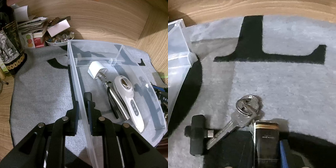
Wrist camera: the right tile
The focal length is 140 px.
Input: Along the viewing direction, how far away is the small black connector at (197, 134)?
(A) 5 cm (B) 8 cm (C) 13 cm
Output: C
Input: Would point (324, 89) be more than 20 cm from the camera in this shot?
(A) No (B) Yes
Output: A
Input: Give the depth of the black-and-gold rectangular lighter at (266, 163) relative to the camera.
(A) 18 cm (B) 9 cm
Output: B
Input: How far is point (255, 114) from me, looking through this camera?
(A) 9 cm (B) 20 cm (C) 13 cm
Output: C
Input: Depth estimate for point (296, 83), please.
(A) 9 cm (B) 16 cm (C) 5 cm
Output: B
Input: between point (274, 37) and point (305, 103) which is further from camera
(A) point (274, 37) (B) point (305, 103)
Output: A
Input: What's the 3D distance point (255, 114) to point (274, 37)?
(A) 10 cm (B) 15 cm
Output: B
